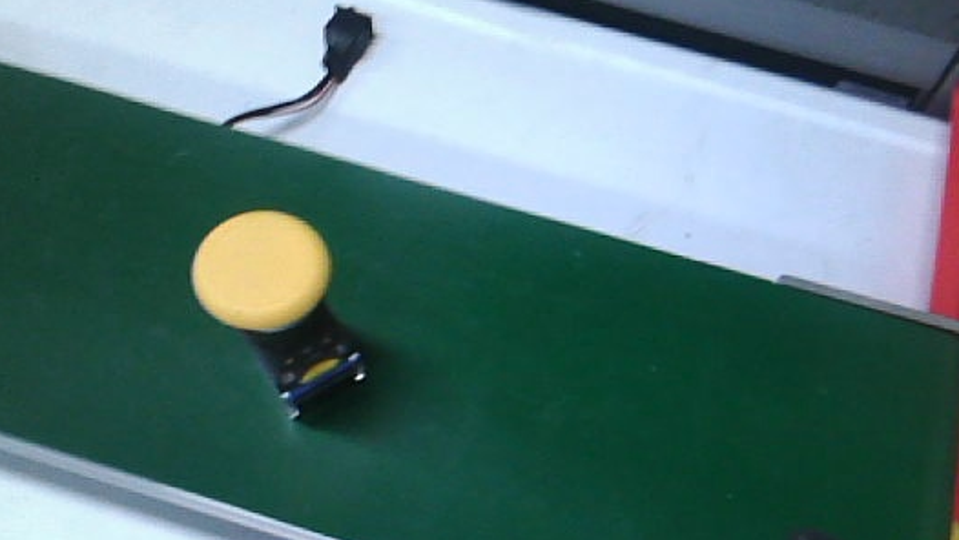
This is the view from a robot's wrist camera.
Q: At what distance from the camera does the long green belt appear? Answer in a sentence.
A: The depth is 32.0cm.
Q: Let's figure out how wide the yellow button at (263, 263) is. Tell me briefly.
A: Close to 3.9cm.
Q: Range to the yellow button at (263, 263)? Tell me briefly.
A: Maybe 26.7cm.
